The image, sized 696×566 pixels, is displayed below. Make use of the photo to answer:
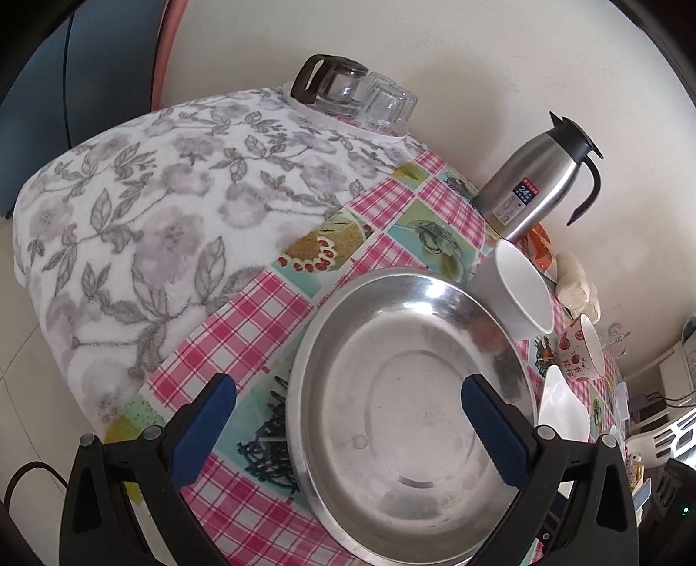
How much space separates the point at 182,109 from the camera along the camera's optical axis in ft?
0.89

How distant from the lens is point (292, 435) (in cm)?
11.8

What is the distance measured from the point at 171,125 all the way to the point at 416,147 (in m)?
0.46

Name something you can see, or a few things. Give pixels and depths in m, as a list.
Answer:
- checked tablecloth (243,314): 0.170 m
- steel plate (409,418): 0.180 m

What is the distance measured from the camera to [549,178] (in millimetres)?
322

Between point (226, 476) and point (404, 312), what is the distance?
0.18m

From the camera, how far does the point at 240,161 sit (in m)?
0.25

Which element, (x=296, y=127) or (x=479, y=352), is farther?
(x=296, y=127)

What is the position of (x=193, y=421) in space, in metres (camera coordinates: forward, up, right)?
(0.071, -0.040, -0.051)

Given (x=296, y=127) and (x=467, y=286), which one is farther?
(x=296, y=127)

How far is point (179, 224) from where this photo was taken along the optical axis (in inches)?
7.22

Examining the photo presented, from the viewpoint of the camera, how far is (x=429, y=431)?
7.10 inches

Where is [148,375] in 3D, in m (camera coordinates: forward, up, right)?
(0.125, -0.046, -0.120)

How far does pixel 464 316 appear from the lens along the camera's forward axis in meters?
0.23

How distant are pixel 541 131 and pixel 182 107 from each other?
2.259 ft

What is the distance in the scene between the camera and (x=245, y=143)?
27.4 centimetres

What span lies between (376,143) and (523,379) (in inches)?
16.47

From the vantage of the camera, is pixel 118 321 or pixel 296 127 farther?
pixel 296 127
